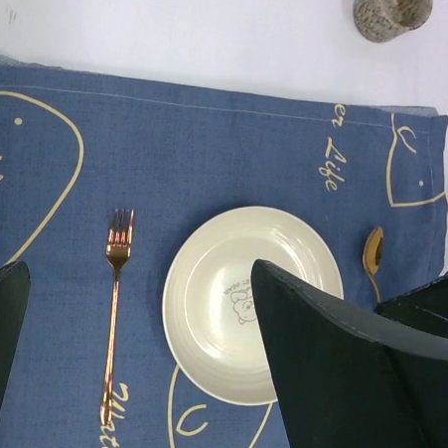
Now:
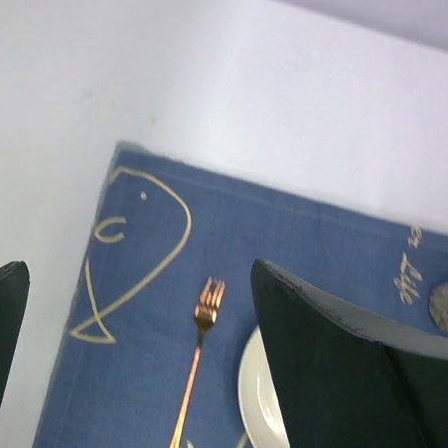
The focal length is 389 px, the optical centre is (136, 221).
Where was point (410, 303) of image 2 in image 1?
[335, 189]
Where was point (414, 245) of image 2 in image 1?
[339, 125]
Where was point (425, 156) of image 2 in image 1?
[348, 14]
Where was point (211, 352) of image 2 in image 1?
[130, 288]
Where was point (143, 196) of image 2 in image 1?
[18, 121]
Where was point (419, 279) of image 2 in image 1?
[343, 161]
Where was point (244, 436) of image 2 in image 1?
[177, 364]
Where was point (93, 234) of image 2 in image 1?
out of view
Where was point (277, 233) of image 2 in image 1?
[188, 139]
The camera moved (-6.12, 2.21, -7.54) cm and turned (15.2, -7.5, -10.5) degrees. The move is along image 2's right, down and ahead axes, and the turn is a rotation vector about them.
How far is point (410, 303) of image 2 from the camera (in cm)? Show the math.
Match in image 1: (335, 189)
Lens distortion: too large to triangulate
Depth ≈ 46.6 cm
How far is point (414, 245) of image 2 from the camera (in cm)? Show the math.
Match in image 1: (339, 125)
Lens distortion: too large to triangulate
Depth ≈ 48.2 cm
